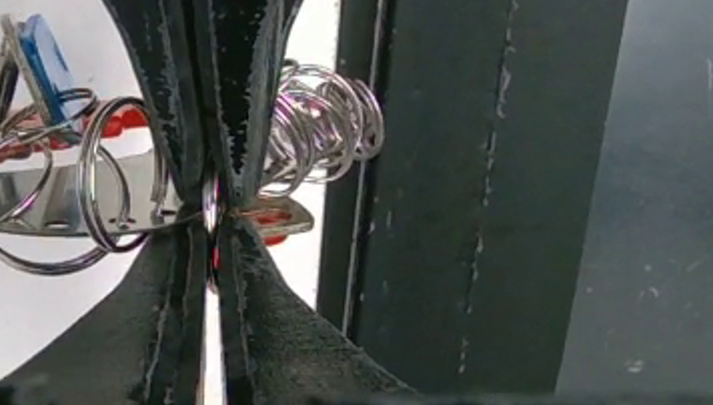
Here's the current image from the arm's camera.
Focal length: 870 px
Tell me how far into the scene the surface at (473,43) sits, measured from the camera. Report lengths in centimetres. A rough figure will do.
The surface at (473,43) sits about 45 centimetres away.

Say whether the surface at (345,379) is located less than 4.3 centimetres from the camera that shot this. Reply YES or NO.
NO.

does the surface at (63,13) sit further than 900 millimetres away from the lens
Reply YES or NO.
NO.

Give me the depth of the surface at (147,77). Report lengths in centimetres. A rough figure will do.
It's about 12 centimetres away.

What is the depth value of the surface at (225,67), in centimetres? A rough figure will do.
I'd say 11 centimetres.

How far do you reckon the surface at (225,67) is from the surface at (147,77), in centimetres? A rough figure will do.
They're about 1 centimetre apart.

